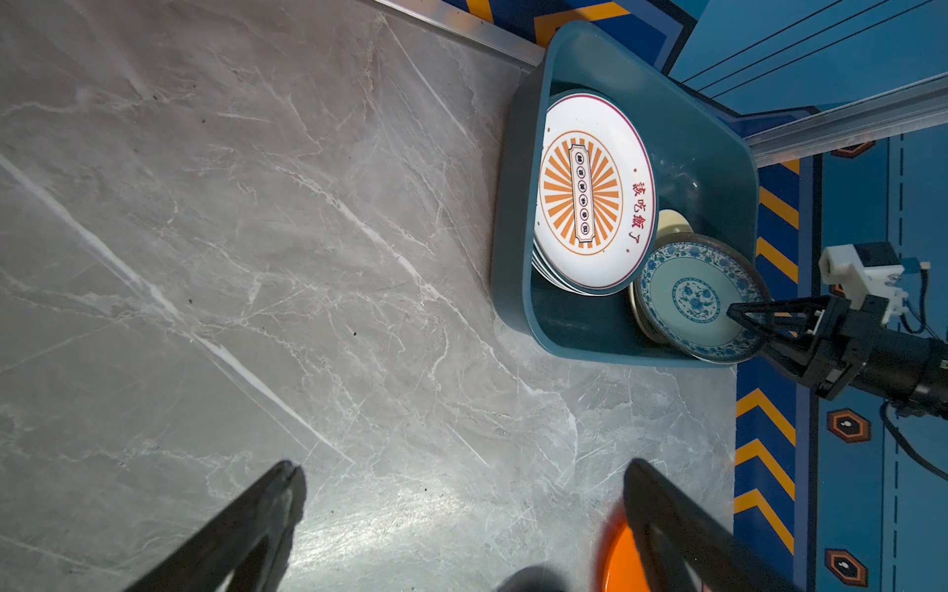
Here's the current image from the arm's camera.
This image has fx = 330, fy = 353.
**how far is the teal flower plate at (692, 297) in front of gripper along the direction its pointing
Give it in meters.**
0.281

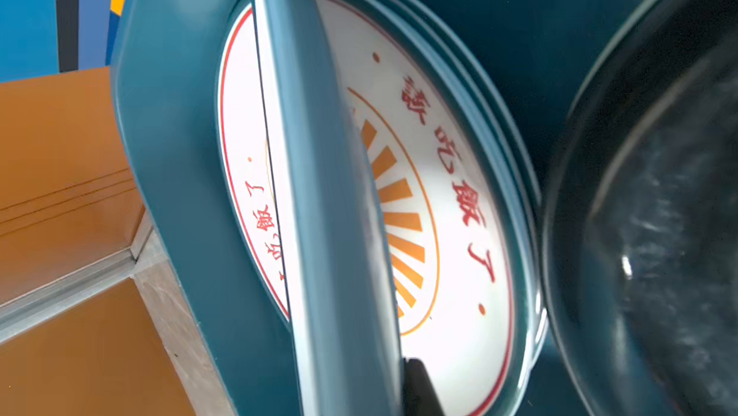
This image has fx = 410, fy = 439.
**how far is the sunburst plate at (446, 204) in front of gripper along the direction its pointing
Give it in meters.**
0.046

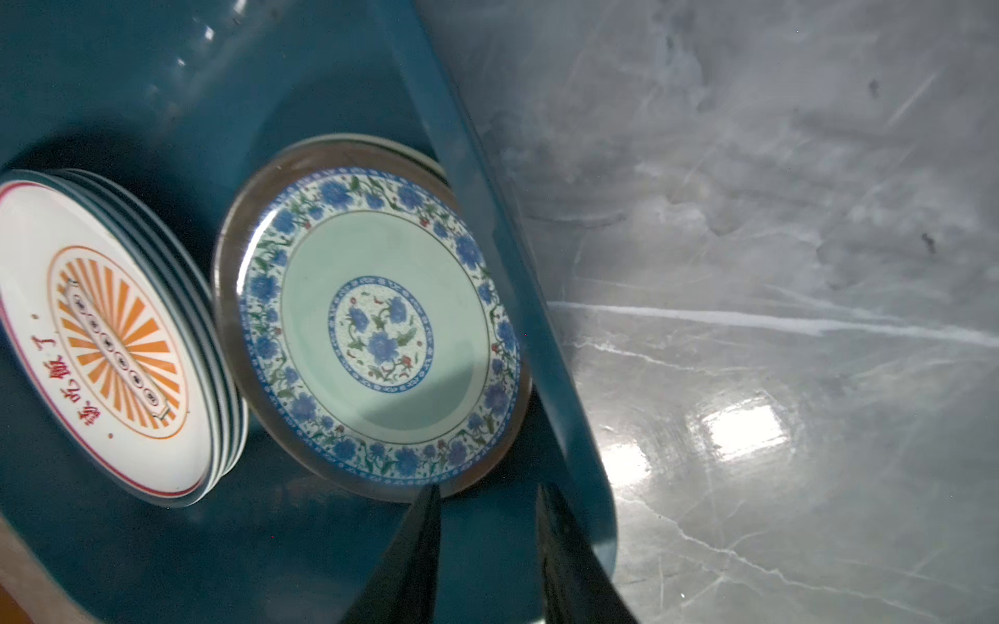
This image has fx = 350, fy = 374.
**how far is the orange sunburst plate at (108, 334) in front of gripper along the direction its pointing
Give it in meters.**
0.112

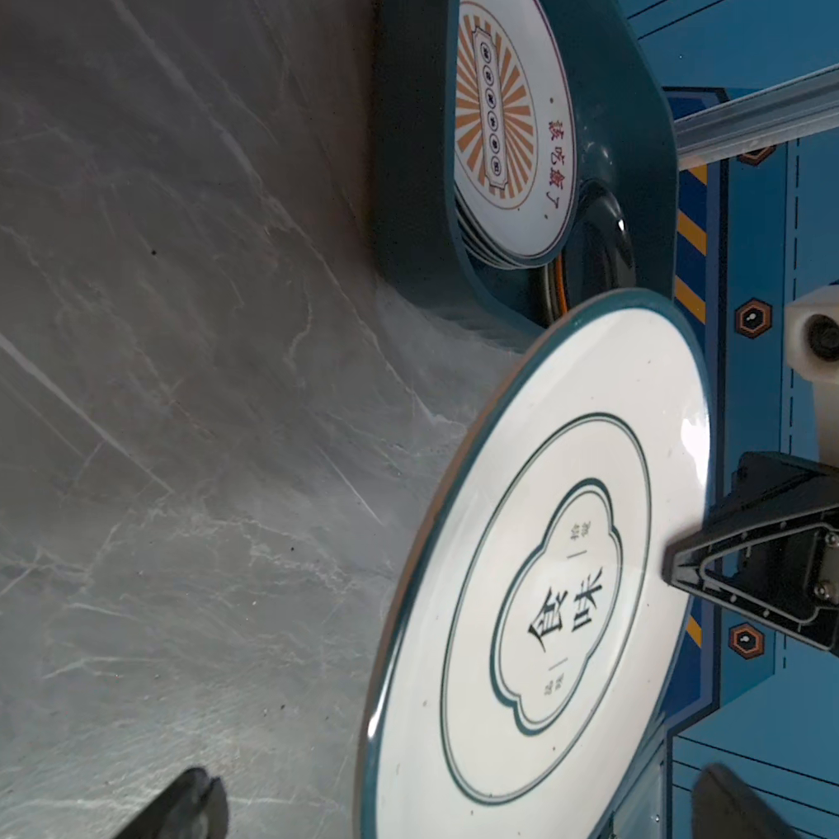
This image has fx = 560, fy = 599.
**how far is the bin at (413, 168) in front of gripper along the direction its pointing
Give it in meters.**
0.251

